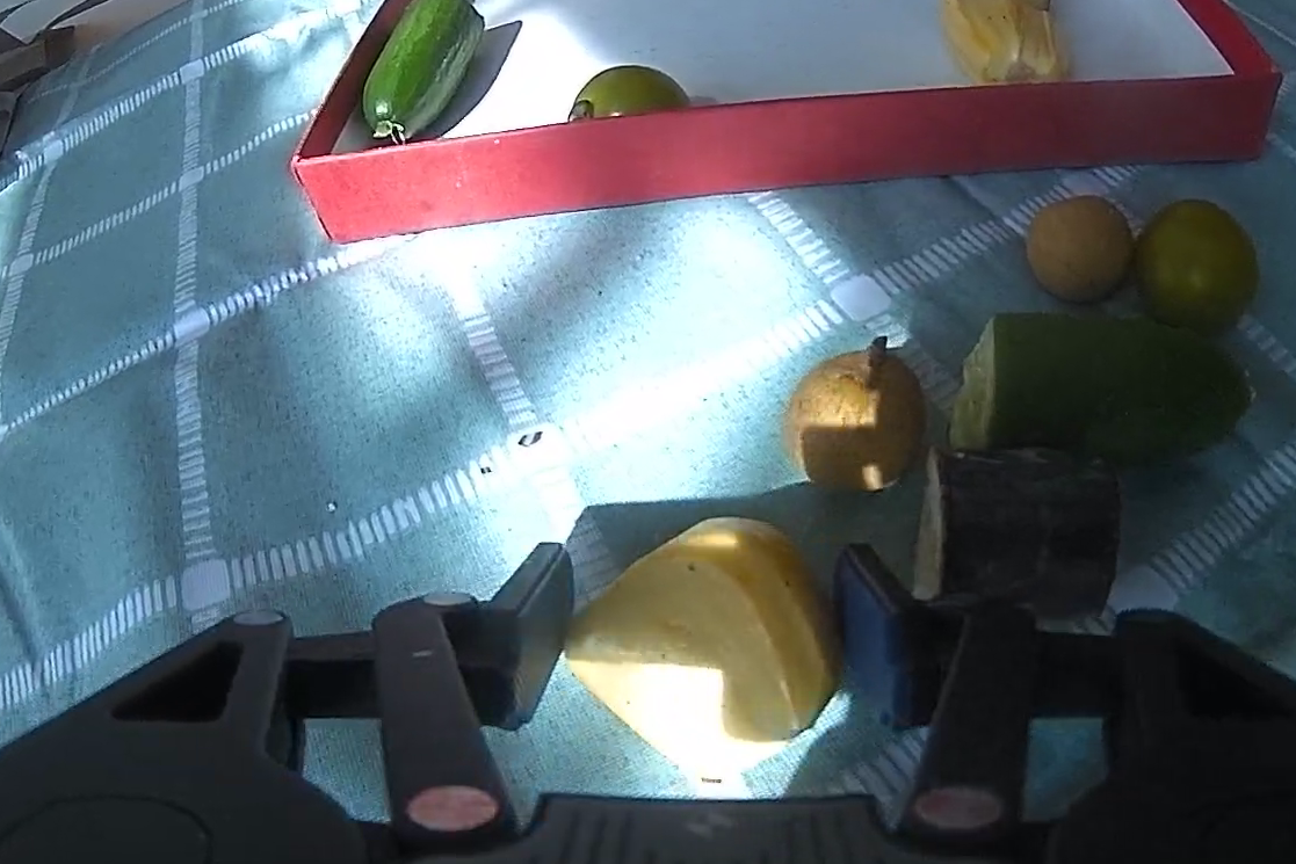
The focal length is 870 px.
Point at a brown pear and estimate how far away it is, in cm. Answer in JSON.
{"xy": [858, 416], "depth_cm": 17.1}
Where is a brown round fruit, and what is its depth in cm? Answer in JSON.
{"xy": [1080, 248], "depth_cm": 20.1}
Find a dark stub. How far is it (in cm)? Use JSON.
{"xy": [1020, 538], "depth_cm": 13.8}
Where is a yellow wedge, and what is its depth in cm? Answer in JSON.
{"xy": [718, 643], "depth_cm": 13.2}
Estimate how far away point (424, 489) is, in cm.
19.3
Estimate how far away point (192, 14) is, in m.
0.437
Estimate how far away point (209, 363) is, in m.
0.229
